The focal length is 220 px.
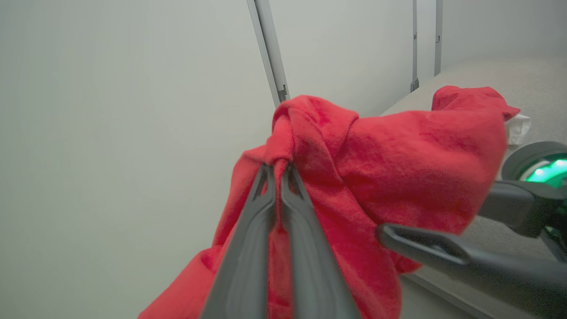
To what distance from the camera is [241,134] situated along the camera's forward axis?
64.6 cm

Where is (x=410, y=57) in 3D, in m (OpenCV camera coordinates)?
(0.817, -0.609, 1.368)

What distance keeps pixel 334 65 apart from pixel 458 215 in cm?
88.7

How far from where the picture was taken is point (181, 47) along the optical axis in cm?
49.4

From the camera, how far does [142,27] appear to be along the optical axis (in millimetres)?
437

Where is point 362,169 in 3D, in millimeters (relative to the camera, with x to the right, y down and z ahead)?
(36, 8, 98)

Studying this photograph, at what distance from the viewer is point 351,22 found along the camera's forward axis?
898 mm

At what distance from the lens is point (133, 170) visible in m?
0.473

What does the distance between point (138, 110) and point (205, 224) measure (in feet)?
1.145

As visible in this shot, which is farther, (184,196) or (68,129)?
(184,196)

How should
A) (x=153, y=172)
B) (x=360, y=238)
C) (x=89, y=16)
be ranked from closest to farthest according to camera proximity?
(x=360, y=238) → (x=89, y=16) → (x=153, y=172)

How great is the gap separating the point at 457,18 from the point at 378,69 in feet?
1.780

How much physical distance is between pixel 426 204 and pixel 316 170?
49mm

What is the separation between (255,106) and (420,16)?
1292 mm

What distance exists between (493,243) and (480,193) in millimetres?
348

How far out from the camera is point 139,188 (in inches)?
19.19

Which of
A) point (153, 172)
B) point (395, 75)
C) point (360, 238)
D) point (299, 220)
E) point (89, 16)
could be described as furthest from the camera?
point (395, 75)

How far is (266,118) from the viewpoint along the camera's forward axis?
2.288 ft

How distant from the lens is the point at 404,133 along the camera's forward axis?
0.334 feet

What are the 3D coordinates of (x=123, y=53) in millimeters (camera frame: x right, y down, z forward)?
(-324, -199, 424)

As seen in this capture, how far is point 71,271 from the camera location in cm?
42.4

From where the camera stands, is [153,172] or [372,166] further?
[153,172]

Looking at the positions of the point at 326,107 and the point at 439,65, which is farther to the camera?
the point at 439,65
